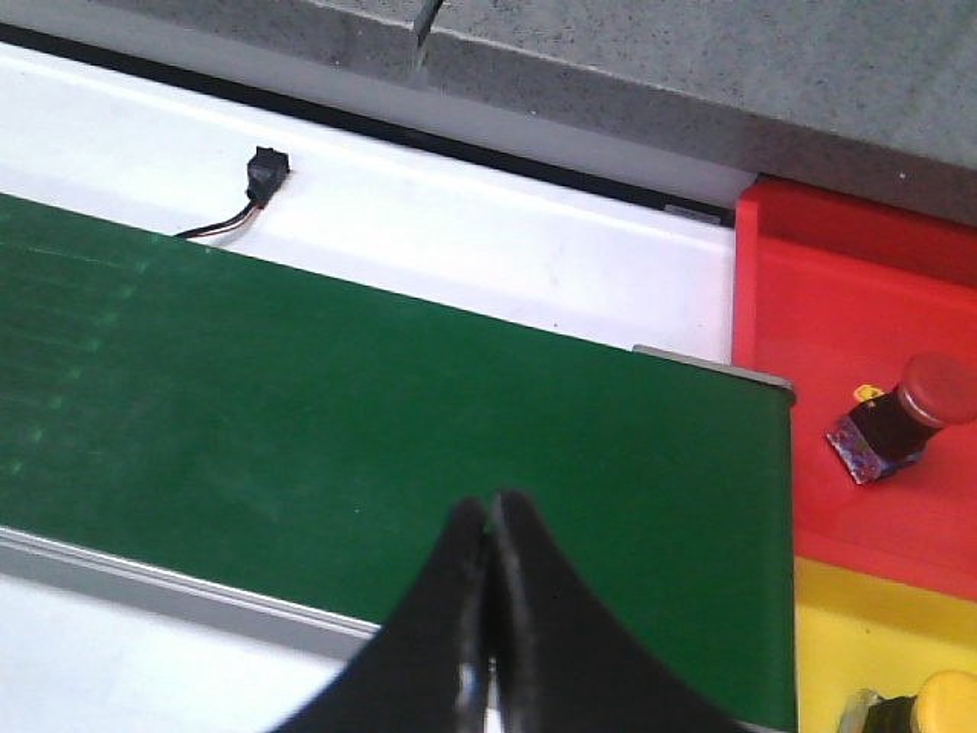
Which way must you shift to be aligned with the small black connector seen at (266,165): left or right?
Left
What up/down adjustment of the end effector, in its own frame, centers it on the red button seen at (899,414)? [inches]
3.4 inches down
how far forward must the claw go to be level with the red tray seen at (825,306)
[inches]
14.1 inches
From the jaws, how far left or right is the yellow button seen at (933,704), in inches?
6.2 inches to the right
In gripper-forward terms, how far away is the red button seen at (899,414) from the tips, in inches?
9.3 inches
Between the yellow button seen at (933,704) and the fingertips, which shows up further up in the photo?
The fingertips
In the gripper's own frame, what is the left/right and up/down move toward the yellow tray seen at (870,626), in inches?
7.0 inches to the right, then 7.0 inches down
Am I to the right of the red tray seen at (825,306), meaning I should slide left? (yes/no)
No
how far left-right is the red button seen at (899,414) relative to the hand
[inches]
7.7 inches to the right
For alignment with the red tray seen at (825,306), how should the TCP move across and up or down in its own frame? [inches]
8.2 inches to the right, then 2.8 inches down
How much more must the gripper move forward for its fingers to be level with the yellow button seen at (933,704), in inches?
4.5 inches
